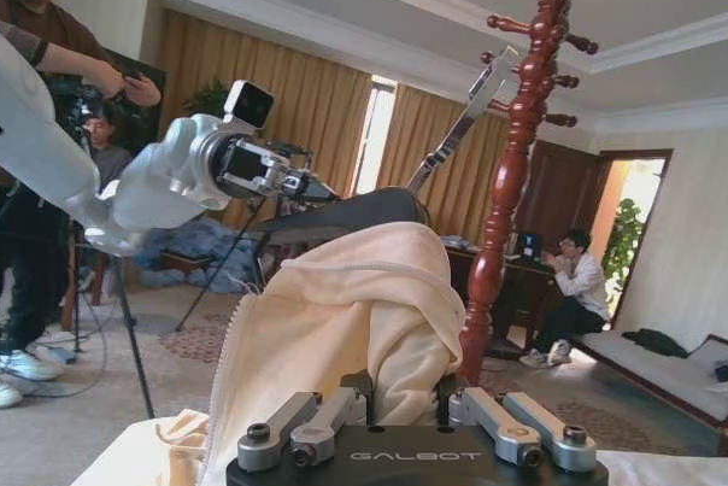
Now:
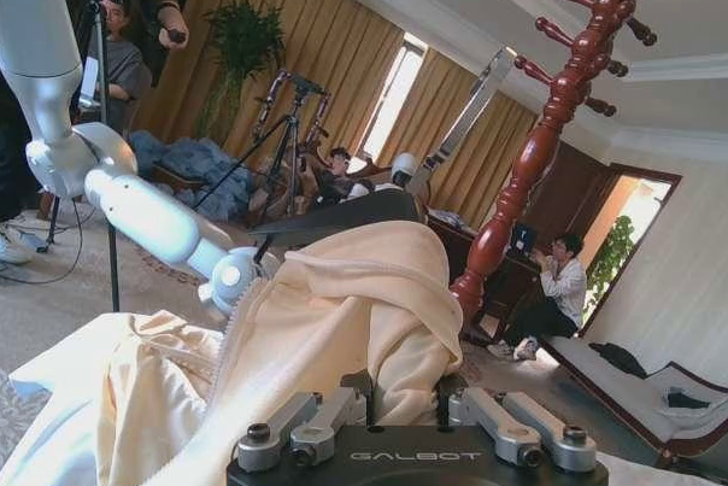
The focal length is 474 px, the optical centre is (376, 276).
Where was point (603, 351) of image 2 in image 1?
[638, 338]
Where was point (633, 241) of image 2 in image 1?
[641, 221]
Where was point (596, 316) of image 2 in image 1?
[622, 304]
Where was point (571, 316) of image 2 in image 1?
[597, 311]
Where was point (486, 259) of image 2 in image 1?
[486, 287]
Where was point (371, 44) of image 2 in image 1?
[343, 93]
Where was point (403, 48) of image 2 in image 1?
[374, 90]
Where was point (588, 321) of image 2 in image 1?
[616, 310]
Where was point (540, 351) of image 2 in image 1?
[574, 352]
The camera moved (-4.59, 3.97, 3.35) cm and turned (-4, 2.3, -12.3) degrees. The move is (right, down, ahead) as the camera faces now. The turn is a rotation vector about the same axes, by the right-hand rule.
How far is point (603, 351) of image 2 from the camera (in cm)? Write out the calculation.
Match in image 1: (638, 338)
Lens distortion: small
Without the rotation = (638, 338) rotated by (4, -2.3, 12.3) degrees = (596, 355)
Disparity in x = 596 - 603 = -7 px, too small to triangulate
Estimated depth ≈ 407.0 cm
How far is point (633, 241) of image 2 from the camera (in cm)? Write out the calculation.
Match in image 1: (641, 221)
Lens distortion: small
Without the rotation = (641, 221) rotated by (4, -2.3, 12.3) degrees = (627, 244)
Disparity in x = 627 - 633 = -6 px, too small to triangulate
Estimated depth ≈ 466.2 cm
